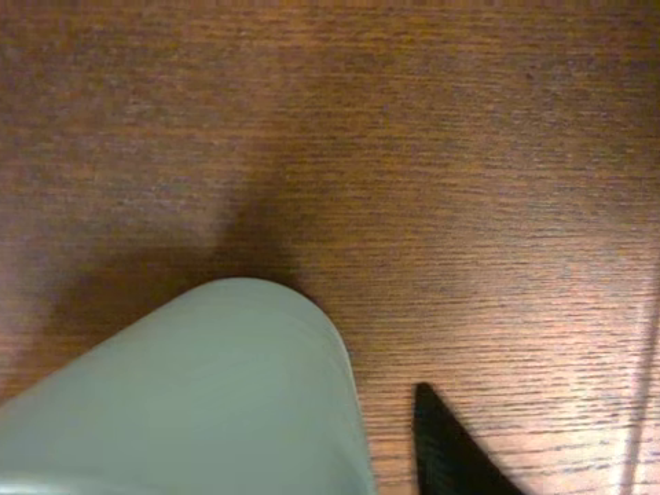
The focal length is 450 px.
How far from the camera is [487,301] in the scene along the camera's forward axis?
0.410 feet

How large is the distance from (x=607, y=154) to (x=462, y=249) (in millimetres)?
45

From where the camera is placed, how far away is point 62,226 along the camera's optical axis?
12.8cm

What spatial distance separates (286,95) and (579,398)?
124 mm

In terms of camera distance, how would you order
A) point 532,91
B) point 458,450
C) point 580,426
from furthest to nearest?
point 580,426
point 532,91
point 458,450

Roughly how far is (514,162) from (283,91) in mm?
62

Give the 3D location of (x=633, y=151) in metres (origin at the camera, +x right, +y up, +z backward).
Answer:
(0.080, 0.025, -0.111)

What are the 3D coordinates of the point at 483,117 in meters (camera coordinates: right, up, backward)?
(0.039, 0.033, -0.111)

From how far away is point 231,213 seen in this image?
123 millimetres

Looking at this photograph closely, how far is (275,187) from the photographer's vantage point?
0.120m

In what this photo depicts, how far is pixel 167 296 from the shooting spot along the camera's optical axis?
13.1cm

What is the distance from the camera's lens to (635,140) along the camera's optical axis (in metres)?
0.110

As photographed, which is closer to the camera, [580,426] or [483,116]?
[483,116]

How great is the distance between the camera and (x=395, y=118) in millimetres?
113

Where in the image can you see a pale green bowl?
(189,400)

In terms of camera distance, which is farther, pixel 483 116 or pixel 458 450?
pixel 483 116

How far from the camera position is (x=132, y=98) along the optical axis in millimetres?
117

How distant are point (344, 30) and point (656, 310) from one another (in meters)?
0.117
